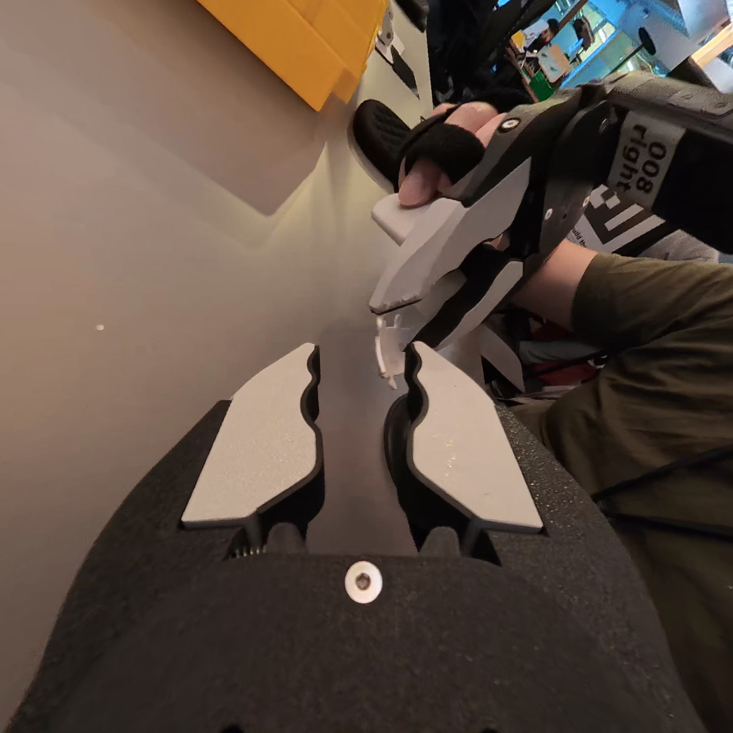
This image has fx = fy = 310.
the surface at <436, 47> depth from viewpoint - 58.7 in
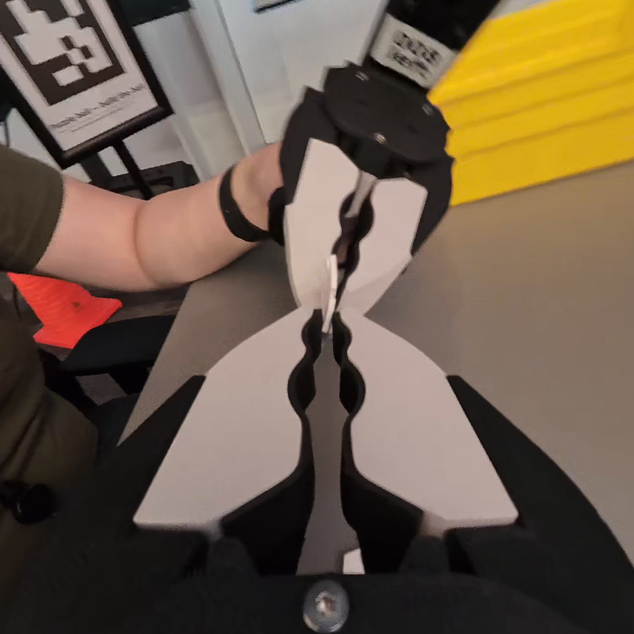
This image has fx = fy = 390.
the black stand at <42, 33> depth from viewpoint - 26.5 in
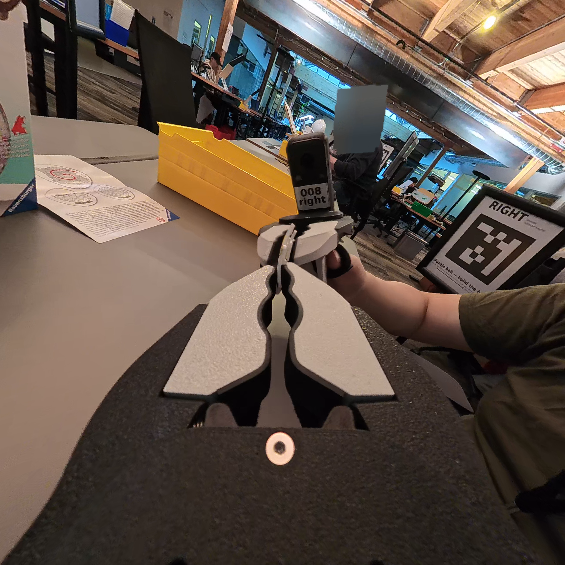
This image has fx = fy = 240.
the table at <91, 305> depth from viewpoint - 8.3 in
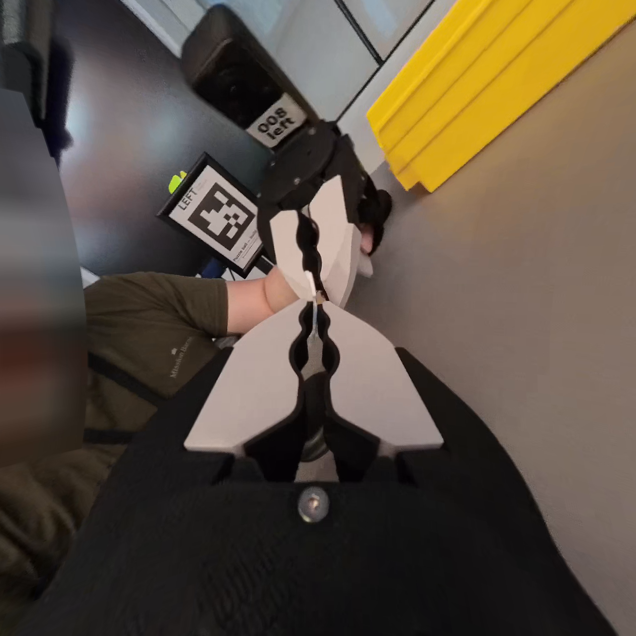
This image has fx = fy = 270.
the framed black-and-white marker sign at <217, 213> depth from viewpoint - 33.5 in
